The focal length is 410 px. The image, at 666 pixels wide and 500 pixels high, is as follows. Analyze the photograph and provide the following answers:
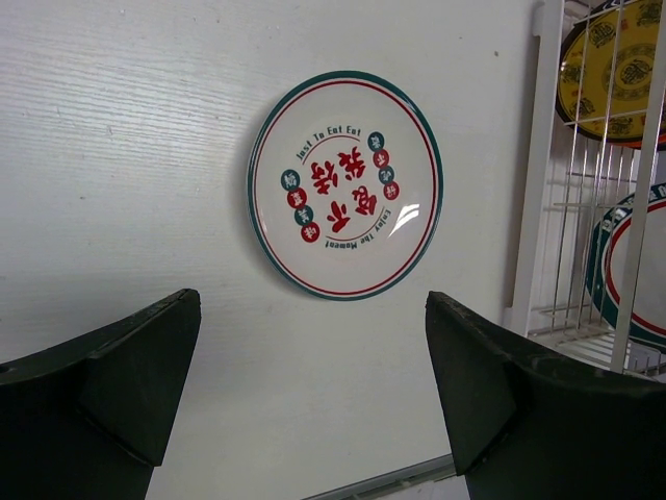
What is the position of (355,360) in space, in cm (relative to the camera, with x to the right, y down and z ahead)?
(3.1, 10.9, 41.6)

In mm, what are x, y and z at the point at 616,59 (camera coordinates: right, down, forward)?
(300, -200, 416)

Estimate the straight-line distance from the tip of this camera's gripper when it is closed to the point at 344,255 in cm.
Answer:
22.4

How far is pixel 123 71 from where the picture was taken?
0.289 meters

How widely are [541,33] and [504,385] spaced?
51.0cm

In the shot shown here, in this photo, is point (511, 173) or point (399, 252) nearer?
point (399, 252)

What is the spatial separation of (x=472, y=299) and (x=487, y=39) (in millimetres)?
291

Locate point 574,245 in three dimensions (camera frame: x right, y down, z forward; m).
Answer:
(0.335, -0.012, 0.544)

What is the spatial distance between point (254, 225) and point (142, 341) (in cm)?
23.0

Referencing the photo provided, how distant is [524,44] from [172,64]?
395 millimetres

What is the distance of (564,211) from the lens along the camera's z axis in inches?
20.67

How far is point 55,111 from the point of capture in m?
0.274

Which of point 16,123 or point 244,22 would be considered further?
point 244,22

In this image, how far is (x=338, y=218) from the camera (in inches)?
14.39

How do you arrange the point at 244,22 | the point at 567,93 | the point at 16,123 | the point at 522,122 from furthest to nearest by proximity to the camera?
the point at 522,122 → the point at 567,93 → the point at 244,22 → the point at 16,123

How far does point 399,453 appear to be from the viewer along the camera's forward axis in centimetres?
46.3

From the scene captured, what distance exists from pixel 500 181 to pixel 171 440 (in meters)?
0.434

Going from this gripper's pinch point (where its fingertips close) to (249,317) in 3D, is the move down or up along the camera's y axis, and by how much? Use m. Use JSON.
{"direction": "down", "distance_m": 0.038}

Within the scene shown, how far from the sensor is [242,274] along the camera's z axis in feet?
1.148

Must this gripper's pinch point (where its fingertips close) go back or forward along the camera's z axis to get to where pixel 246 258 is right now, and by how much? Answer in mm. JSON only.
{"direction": "forward", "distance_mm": 200}

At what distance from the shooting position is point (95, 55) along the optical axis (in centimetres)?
28.0

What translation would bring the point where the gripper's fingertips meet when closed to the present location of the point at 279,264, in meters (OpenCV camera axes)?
(-0.032, -0.009, 0.188)

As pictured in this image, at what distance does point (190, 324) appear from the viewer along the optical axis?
0.464 feet

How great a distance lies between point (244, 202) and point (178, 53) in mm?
121

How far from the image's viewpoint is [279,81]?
34.1 cm

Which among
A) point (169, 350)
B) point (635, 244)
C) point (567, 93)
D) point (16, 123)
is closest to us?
point (169, 350)
